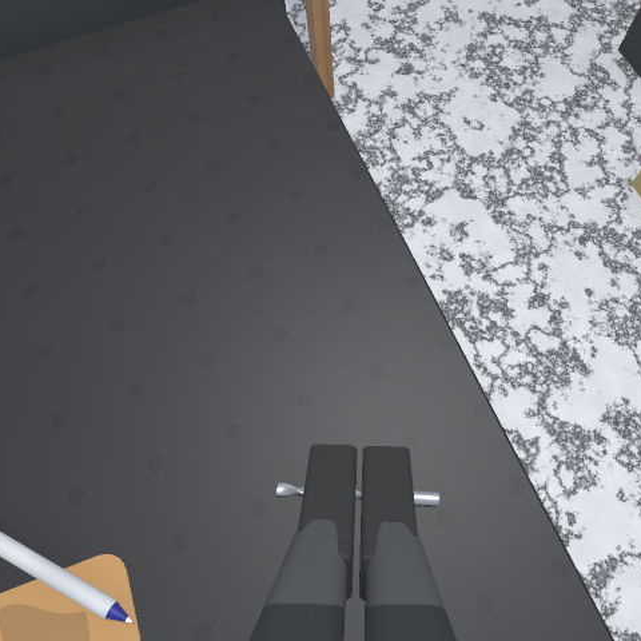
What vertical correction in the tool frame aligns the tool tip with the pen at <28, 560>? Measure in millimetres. It's 155 mm down.
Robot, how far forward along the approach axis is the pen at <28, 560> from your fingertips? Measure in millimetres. Close to 108 mm.
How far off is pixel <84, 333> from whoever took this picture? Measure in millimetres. 323 mm or so.
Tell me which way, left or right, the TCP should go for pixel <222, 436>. Left, I think.
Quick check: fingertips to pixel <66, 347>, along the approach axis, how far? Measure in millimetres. Approx. 198 mm.
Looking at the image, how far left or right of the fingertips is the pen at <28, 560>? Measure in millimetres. About 166 mm to the left, I think.
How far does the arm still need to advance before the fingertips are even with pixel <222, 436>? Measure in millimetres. 162 mm along the approach axis.
